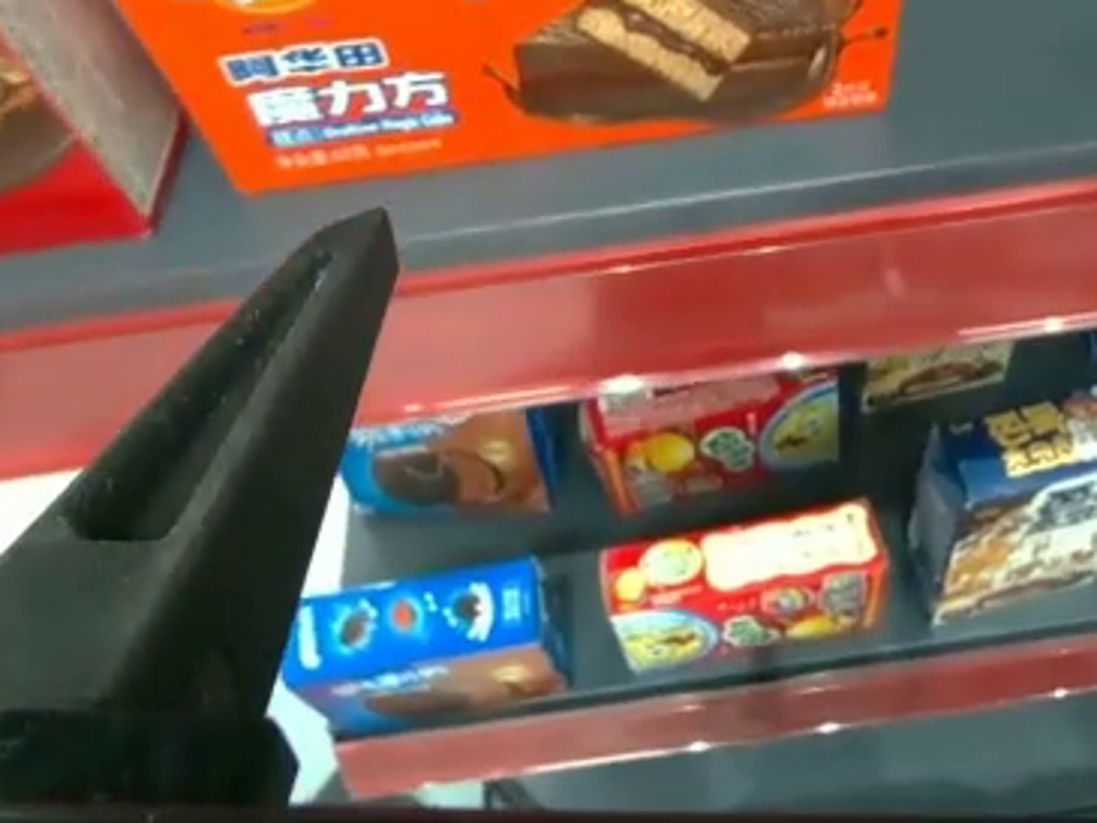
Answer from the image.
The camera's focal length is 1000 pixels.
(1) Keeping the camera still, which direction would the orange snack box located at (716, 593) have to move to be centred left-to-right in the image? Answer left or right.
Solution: left
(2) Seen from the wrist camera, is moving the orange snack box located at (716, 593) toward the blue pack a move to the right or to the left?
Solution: left
